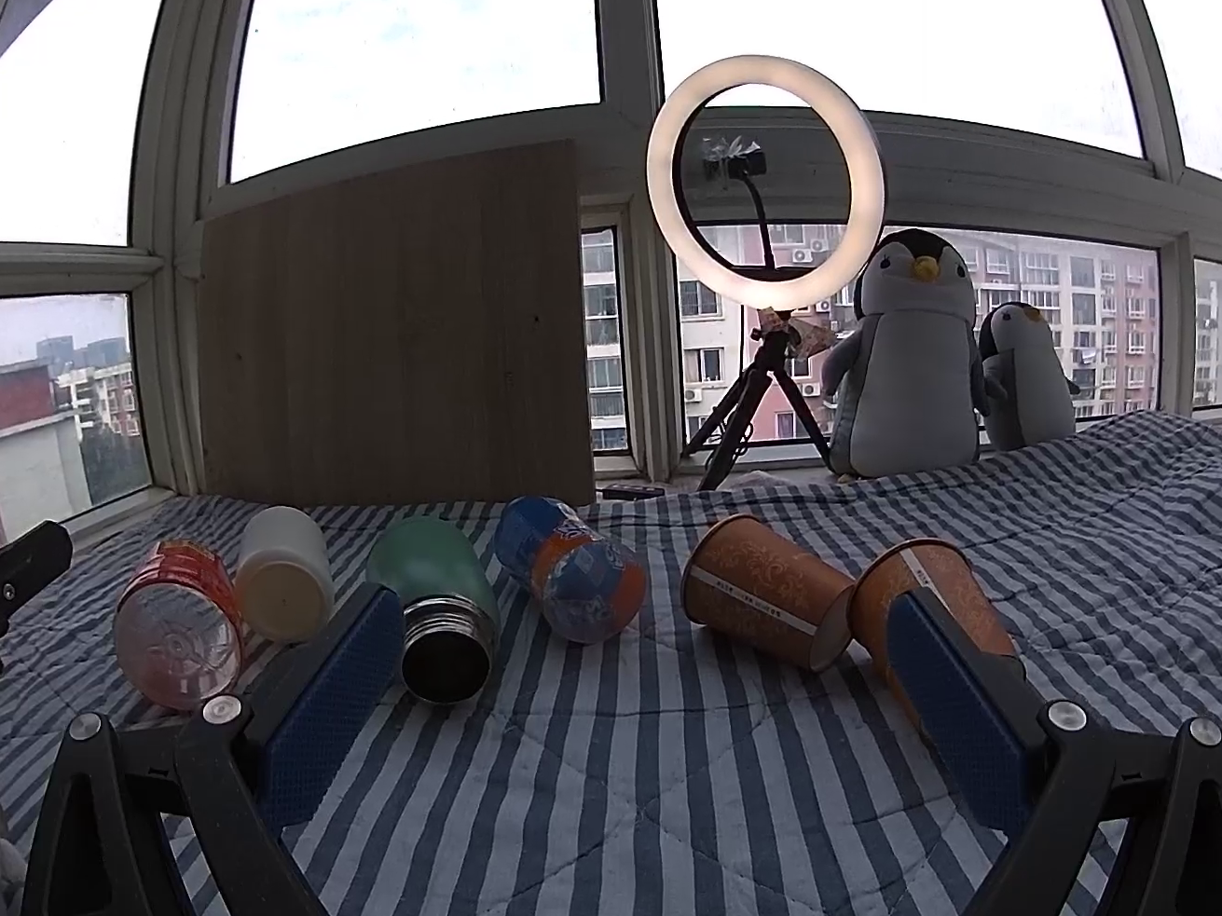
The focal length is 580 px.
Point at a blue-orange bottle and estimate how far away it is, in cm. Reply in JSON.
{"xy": [570, 582], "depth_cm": 30.9}
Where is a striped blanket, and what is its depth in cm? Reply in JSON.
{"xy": [640, 783], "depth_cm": 20.5}
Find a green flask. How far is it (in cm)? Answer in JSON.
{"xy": [440, 615], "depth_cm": 25.5}
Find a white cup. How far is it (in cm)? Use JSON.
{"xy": [286, 587], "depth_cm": 30.2}
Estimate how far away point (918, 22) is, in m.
0.604
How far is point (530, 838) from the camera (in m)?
0.174
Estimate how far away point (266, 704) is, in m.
0.064
